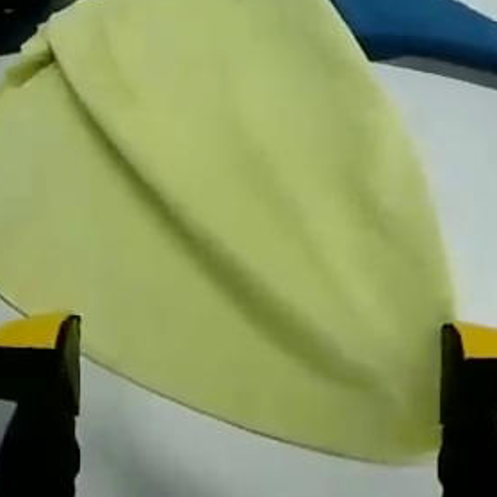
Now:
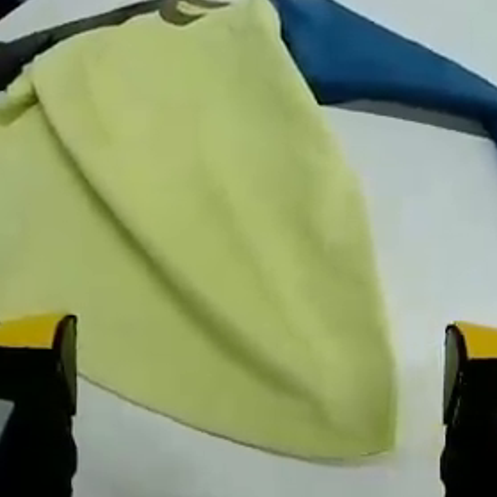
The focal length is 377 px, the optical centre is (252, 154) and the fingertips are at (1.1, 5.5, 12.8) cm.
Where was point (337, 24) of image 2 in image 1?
out of view
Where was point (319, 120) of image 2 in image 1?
[368, 74]
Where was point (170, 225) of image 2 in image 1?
[202, 188]
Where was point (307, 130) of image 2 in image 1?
[355, 85]
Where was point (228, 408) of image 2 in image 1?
[270, 399]
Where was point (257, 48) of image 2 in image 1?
[295, 2]
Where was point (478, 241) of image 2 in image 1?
out of view
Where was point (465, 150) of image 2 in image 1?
out of view
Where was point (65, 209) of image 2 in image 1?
[83, 172]
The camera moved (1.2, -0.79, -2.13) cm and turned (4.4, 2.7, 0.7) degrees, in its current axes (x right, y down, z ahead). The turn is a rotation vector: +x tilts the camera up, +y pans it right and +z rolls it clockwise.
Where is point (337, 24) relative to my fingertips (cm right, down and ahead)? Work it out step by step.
Match in image 1: out of view, so can't triangulate
Depth ≈ 30.5 cm
Right of the camera ≈ 7.3 cm
Down from the camera ≈ -11.2 cm
Offset = (right, down, depth) - fingertips = (7.3, -11.2, 30.5) - (1.1, 5.5, 12.8) = (6.2, -16.7, 17.7) cm
Is that point where the fingertips would close? no
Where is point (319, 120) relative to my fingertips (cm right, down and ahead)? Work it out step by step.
Match in image 1: (368, 74)
Lens distortion: too large to triangulate
Depth ≈ 21.2 cm
Right of the camera = (x - centre x) · depth / focal length = (319 - 252) · 21.2 / 377 = 3.8 cm
Down from the camera = (y - centre y) · depth / focal length = (120 - 154) · 21.2 / 377 = -1.9 cm
Offset = (right, down, depth) - fingertips = (3.8, -1.9, 21.2) - (1.1, 5.5, 12.8) = (2.7, -7.4, 8.4) cm
Is that point where the fingertips would close? no
